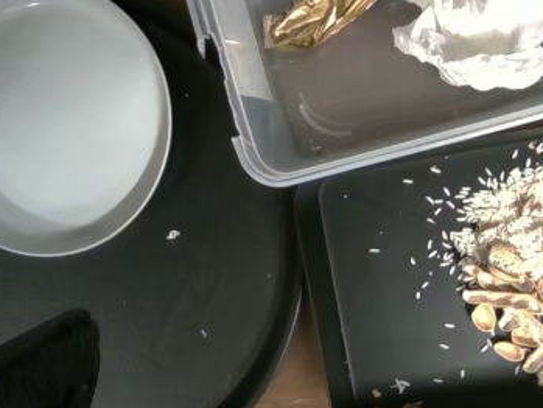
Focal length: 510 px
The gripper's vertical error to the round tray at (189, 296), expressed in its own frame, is 167 millimetres down.
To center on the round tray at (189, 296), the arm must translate left.
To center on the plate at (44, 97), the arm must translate left.
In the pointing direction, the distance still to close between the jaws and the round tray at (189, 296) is 207 millimetres.
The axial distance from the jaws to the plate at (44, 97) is 266 millimetres.
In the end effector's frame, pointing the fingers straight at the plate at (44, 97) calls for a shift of 207 millimetres left and 40 millimetres down.
